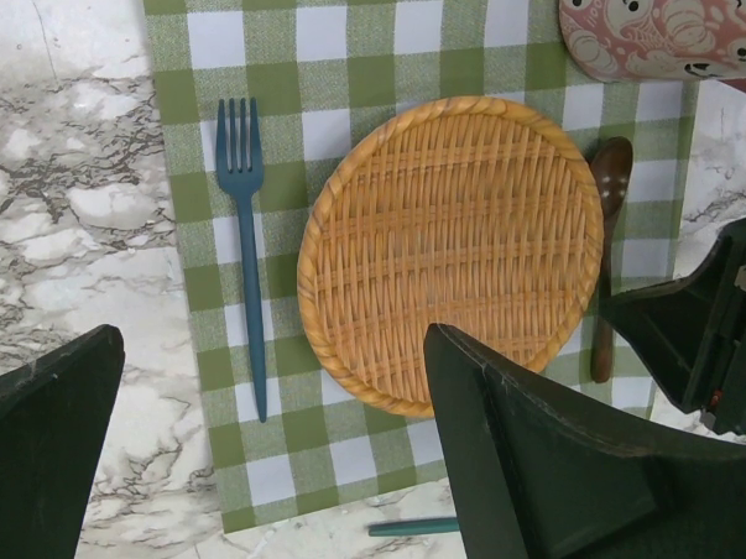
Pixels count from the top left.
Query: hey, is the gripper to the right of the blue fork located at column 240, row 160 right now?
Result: yes
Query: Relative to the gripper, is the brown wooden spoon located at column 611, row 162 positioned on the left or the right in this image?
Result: right
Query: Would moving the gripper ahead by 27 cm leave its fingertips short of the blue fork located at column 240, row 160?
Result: no
